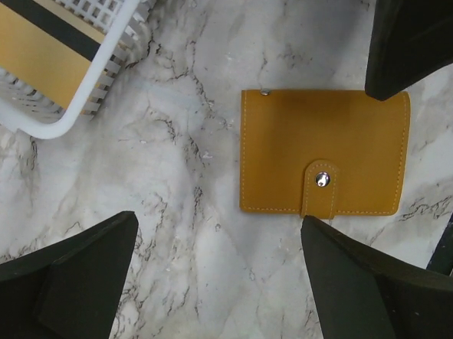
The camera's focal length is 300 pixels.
Prompt: The white basket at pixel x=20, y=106 — depth?
Response: Approximately 0.180 meters.

Prompt: Checking alignment with the white basket: does the arm go left or right?
Response: Hmm, left.

